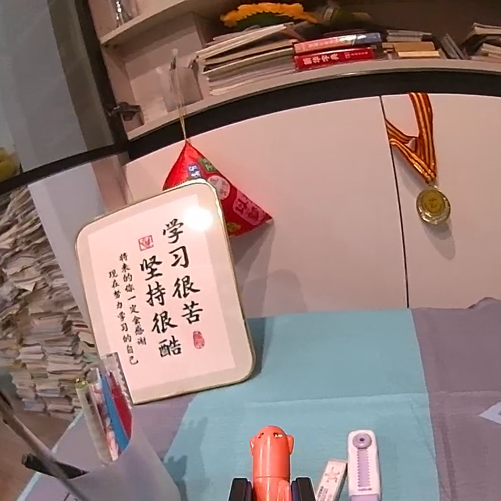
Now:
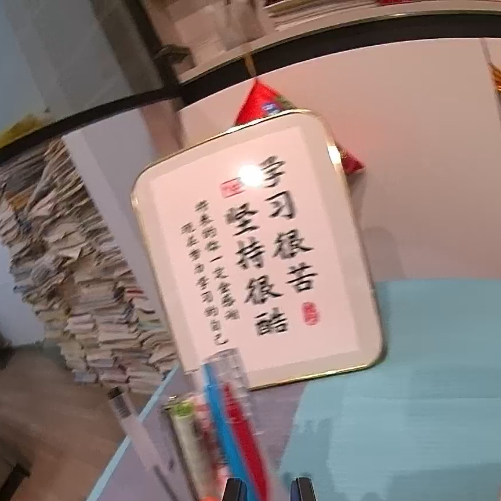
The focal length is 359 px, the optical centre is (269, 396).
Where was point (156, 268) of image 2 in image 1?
[89, 303]
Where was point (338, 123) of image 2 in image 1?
[252, 182]
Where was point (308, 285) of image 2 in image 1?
[196, 317]
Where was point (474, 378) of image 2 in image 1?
[325, 385]
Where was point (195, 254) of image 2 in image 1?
[117, 294]
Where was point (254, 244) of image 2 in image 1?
[159, 287]
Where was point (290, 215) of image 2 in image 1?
[185, 264]
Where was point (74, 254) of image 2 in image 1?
[29, 287]
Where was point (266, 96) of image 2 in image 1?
[192, 157]
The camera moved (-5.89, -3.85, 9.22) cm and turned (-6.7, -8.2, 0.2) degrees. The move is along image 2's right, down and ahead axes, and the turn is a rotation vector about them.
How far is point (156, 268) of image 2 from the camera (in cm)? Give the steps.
Same point in image 1: (89, 303)
Lens distortion: too large to triangulate
Depth ≈ 31.3 cm
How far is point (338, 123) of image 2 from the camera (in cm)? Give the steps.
Same point in image 1: (252, 182)
Lens distortion: too large to triangulate
Depth ≈ 40.9 cm
